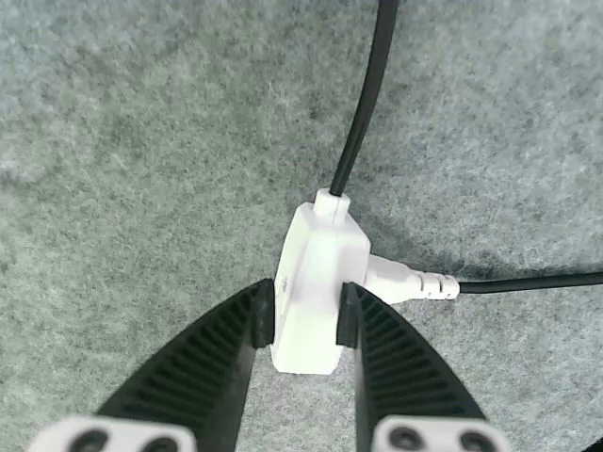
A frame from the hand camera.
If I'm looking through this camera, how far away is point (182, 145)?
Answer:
136 mm
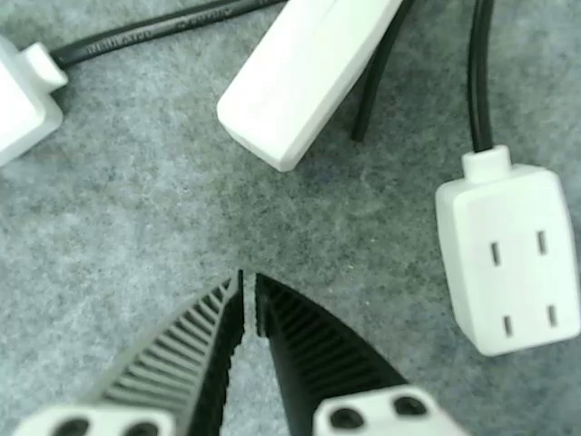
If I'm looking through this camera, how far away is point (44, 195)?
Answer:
126 mm
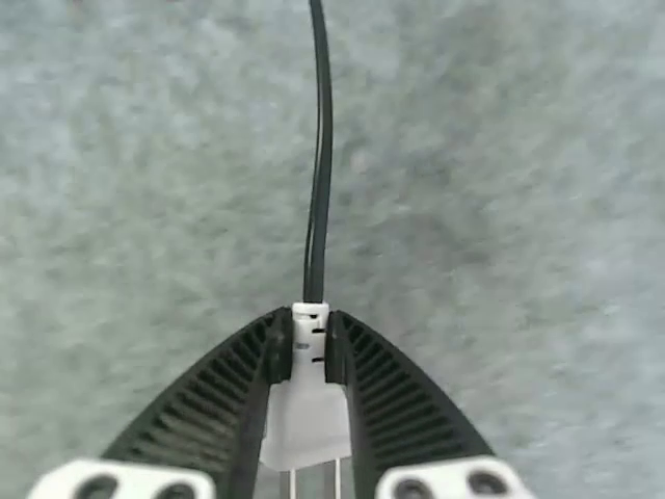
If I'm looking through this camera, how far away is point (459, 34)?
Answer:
152 mm
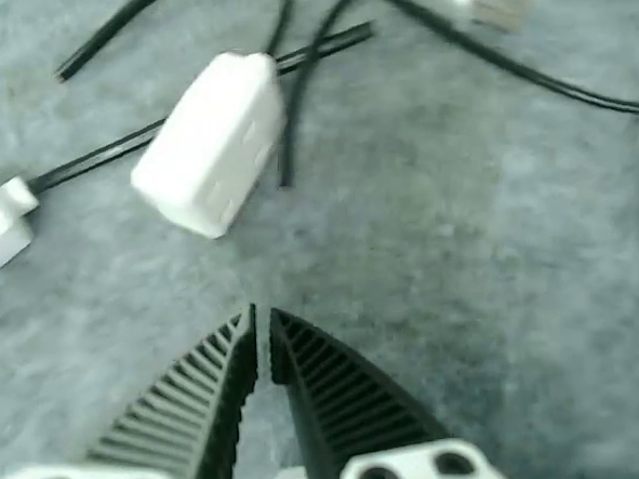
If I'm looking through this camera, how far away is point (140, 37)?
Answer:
180 mm
